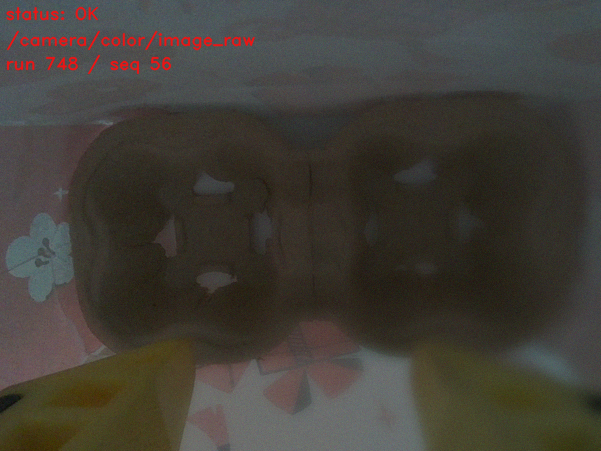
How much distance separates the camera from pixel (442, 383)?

3.0 inches

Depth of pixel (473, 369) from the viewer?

2.9 inches

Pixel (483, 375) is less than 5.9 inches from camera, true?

yep

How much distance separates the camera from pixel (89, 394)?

2.8 inches

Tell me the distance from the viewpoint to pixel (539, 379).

2.8 inches

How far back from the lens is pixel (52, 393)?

2.6 inches

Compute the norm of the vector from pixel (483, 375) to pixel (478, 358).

0.3 inches

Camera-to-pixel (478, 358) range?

3.1 inches

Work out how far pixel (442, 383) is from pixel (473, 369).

0.3 inches

